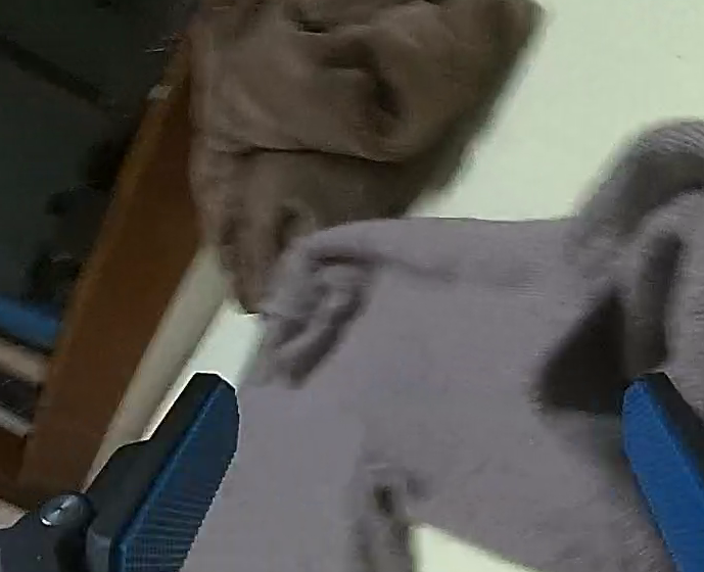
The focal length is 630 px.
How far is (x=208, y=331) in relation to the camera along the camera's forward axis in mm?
733

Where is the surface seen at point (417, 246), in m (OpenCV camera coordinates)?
(0.030, -0.018, 0.285)

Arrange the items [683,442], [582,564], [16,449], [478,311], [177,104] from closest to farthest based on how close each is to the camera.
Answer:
[683,442] < [582,564] < [478,311] < [177,104] < [16,449]

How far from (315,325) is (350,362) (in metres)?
0.050

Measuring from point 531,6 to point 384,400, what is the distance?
0.218m

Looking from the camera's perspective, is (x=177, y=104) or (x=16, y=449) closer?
(x=177, y=104)

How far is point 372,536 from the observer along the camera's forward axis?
248 mm

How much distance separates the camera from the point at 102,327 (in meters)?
0.755

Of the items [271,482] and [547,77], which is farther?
[271,482]

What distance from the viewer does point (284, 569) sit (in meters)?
0.314

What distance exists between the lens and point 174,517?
0.089 meters

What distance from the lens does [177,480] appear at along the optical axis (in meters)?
0.090

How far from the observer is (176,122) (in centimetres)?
57.7

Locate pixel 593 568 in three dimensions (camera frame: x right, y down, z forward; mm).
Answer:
(61, 77, 146)

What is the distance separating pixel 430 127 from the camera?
31.4 centimetres

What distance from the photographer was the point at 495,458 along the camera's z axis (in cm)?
20.6

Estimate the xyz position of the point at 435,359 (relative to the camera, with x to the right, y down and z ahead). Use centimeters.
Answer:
(3.4, 3.1, 25.9)

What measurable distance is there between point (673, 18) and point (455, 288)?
14.3 centimetres

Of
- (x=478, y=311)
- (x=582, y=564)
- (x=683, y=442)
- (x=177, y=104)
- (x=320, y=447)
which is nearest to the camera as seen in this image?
(x=683, y=442)

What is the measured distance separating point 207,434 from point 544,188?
0.186 meters

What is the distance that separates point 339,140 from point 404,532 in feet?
0.640

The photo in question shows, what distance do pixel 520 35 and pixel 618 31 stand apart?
0.082 m
